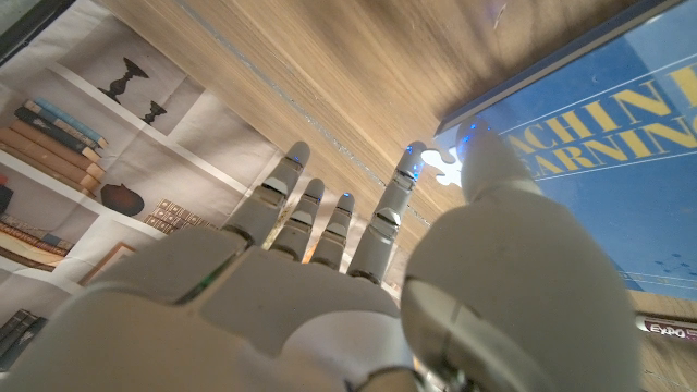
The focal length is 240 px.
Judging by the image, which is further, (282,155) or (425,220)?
(282,155)

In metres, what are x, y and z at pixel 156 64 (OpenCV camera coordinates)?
(-0.402, -0.265, 0.499)

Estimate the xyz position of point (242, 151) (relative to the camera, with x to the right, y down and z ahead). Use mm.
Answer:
(-260, -115, 573)

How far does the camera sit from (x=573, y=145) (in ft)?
0.49

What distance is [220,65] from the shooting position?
0.39 metres

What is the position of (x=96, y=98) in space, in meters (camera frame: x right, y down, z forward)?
(-0.489, -0.187, 0.465)

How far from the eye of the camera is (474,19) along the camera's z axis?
0.14 metres

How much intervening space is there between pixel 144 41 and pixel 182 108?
0.13 m

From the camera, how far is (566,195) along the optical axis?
0.18 m

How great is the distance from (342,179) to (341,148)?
5.32 inches

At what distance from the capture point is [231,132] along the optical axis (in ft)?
1.85

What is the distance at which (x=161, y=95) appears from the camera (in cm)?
50.6

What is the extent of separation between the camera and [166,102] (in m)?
0.51

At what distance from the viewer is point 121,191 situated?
0.48 m

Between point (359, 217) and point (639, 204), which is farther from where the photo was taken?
point (359, 217)

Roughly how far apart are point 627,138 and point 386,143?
210mm

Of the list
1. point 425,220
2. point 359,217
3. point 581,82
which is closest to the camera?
point 581,82

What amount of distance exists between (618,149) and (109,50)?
29.36 inches

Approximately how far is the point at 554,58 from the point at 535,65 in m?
0.01

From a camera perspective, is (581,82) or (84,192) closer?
(581,82)

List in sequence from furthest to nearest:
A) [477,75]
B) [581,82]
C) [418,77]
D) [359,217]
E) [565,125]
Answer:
[359,217], [418,77], [477,75], [565,125], [581,82]

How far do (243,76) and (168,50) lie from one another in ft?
0.70

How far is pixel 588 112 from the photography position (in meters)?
0.13
